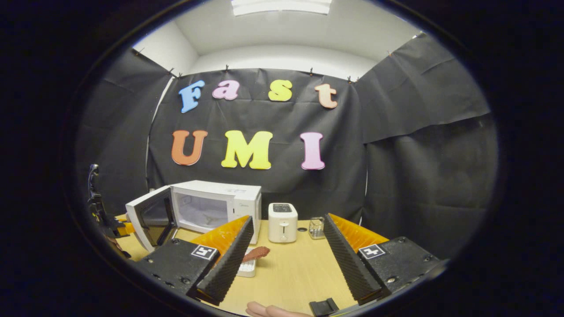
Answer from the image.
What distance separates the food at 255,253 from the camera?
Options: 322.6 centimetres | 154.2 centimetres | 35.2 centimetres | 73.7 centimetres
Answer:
35.2 centimetres
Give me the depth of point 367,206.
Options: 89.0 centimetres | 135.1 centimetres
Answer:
89.0 centimetres
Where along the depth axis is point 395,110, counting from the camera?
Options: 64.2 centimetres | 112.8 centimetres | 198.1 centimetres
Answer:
64.2 centimetres
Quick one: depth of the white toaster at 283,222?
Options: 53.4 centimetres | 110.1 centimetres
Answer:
53.4 centimetres
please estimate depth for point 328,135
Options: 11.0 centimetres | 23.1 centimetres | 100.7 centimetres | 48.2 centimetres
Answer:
100.7 centimetres
